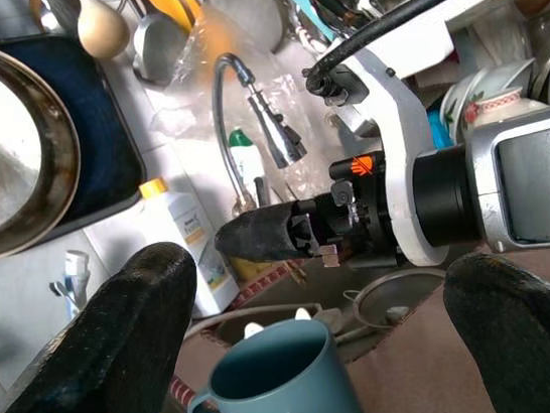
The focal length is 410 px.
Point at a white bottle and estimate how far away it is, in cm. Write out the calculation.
Location: (174, 217)
Opposite edges: (150, 180), (221, 311)
Apparent span = sqrt((221 - 150)**2 + (311 - 180)**2) = 149 px
Actual span ~ 22.5 cm
Distance = focal length * actual span / apparent span = 410 * 22.5 / 149 = 61.9 cm
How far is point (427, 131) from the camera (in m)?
0.214
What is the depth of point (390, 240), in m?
0.206
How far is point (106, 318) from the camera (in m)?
0.065
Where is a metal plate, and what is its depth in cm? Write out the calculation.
Location: (22, 151)
Opposite edges: (22, 64), (22, 248)
Apparent span = 248 - 64 = 184 px
Actual span ~ 23.9 cm
Distance = focal length * actual span / apparent span = 410 * 23.9 / 184 = 53.3 cm
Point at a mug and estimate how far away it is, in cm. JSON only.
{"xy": [282, 393], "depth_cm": 21.7}
